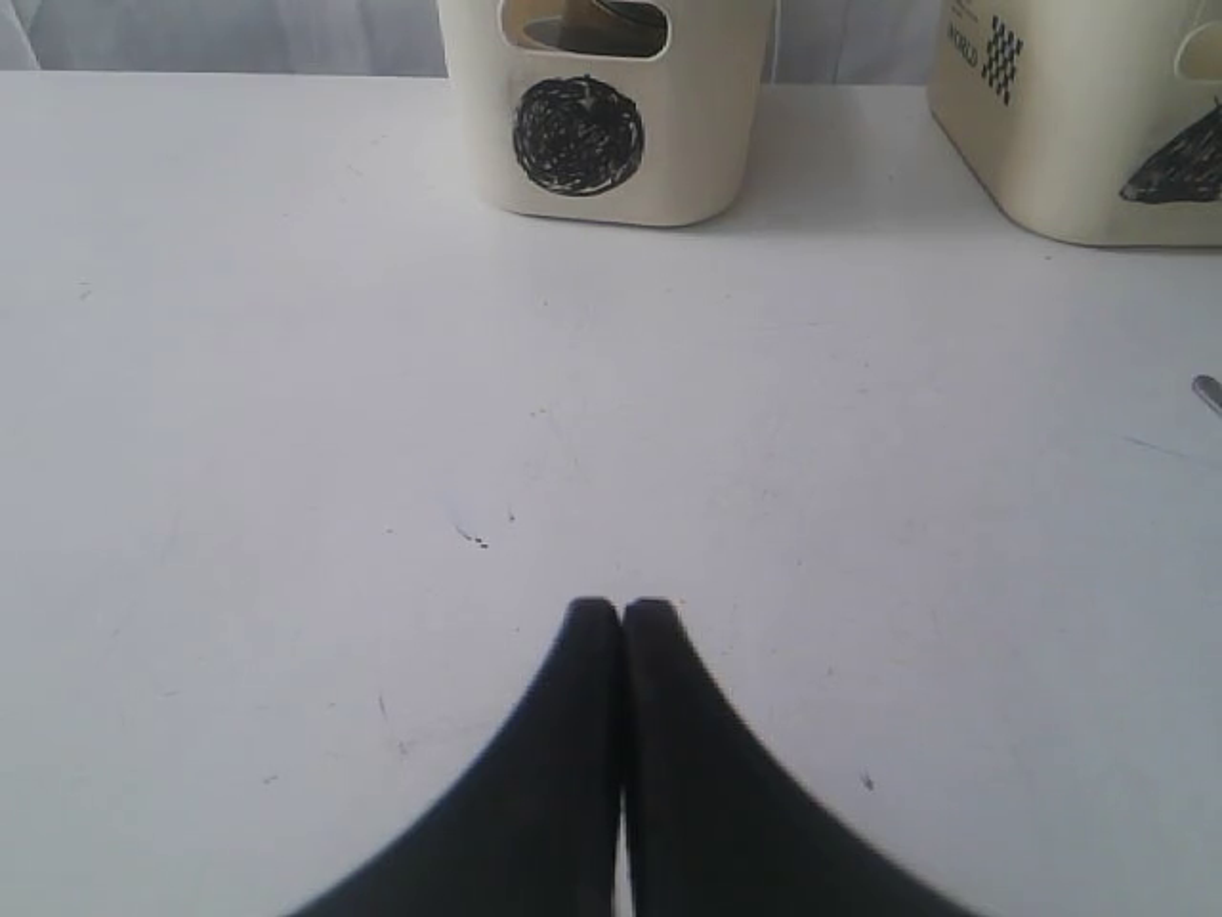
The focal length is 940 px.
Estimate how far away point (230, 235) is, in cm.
49.6
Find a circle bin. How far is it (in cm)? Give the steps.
Position in the image: (608, 109)
Edges: (463, 112), (753, 112)
Span in the image = 753 - 463 = 290 px
Real span: about 14.7 cm
Distance = focal length * real span / span in the image = 940 * 14.7 / 290 = 47.6 cm
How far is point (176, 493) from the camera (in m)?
0.343
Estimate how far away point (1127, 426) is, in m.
0.387
